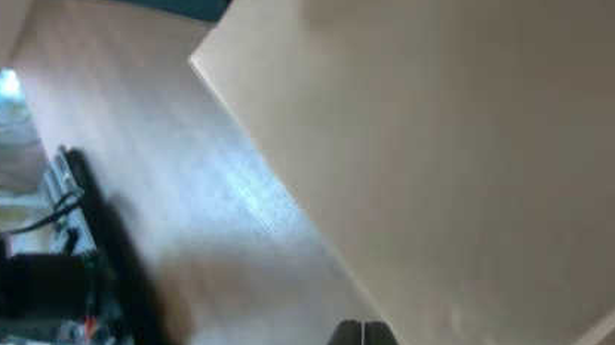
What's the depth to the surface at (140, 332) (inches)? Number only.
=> 16.8
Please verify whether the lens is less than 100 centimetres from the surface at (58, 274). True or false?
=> True.
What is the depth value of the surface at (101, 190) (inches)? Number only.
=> 21.7
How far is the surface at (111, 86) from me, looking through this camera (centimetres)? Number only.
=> 57.6
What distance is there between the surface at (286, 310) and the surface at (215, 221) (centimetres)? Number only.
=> 10.7
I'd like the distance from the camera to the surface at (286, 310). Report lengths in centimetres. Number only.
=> 33.7
